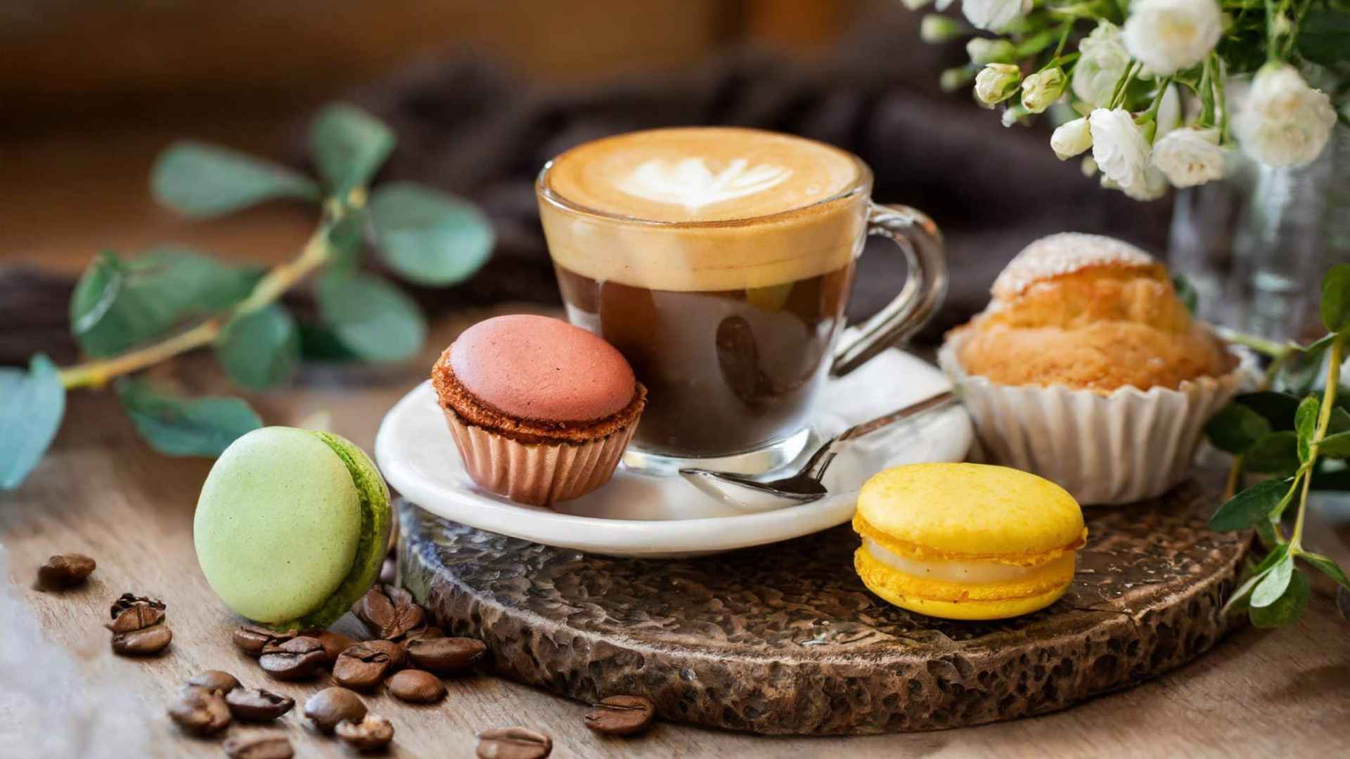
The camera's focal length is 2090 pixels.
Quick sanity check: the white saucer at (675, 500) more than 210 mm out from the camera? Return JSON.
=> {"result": true}
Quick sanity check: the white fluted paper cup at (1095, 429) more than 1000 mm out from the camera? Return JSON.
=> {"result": false}
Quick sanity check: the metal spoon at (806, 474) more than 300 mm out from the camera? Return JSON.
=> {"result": true}
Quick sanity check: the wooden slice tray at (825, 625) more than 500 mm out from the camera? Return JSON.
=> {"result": false}
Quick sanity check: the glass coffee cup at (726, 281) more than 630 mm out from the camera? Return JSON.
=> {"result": false}
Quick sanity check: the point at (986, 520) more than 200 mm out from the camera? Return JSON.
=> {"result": true}
